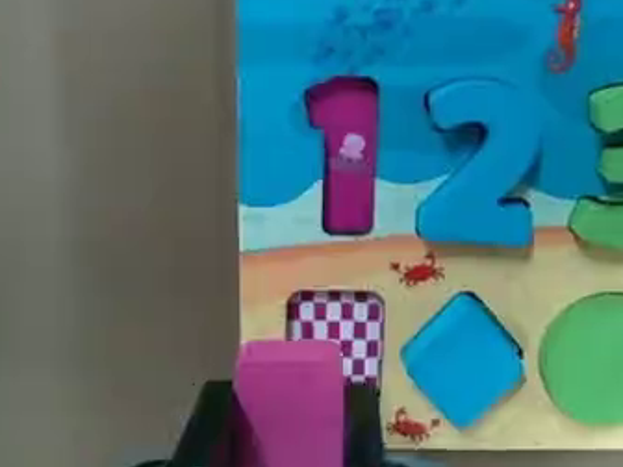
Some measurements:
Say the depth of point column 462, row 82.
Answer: Estimated at 17.3 cm.
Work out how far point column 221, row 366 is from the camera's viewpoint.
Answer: About 20.1 cm.
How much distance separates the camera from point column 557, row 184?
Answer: Point column 557, row 184 sits about 18.2 cm away.
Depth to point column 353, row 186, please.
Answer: 18.3 cm.
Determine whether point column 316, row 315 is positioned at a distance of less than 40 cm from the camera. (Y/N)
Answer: Y
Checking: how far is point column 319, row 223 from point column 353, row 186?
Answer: Estimated: 1.3 cm.
